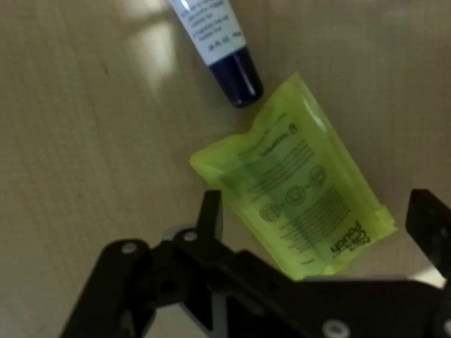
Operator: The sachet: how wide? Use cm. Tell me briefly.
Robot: It measures about 8.2 cm.
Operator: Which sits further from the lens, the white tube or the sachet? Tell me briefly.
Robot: The sachet, by depth.
